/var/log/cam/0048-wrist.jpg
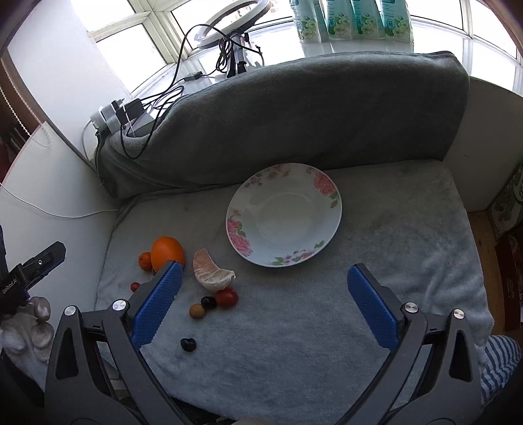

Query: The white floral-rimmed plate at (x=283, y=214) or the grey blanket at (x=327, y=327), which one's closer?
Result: The grey blanket is the nearer one.
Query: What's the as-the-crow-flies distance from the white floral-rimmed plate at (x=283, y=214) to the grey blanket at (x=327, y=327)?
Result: Roughly 18.3 centimetres in a straight line.
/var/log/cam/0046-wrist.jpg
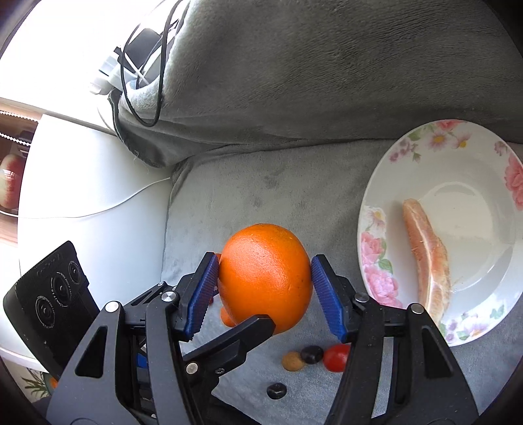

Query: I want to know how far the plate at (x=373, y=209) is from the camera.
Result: Its depth is about 14.5 centimetres.
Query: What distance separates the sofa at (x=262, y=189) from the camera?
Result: 26.4 centimetres or so.
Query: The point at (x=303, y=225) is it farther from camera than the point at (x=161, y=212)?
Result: no
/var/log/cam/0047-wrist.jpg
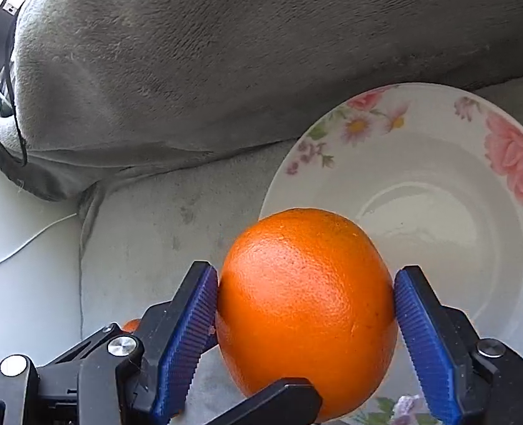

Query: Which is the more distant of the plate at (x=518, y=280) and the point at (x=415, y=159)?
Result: The point at (x=415, y=159) is further away.
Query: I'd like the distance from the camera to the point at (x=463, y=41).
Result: Its depth is about 14.1 centimetres.
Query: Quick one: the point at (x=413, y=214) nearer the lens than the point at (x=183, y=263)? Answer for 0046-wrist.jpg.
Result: yes
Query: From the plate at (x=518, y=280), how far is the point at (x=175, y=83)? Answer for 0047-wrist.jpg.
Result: Around 18.6 centimetres.
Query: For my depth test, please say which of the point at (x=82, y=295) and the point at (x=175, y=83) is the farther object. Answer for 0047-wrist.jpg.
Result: The point at (x=82, y=295), it's more distant.
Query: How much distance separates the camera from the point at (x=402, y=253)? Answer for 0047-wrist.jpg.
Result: Maybe 19.8 centimetres.
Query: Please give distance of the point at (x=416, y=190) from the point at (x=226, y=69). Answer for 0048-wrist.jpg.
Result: Just about 37.8 centimetres.
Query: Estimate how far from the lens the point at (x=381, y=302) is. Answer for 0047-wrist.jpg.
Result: 10.8 centimetres.
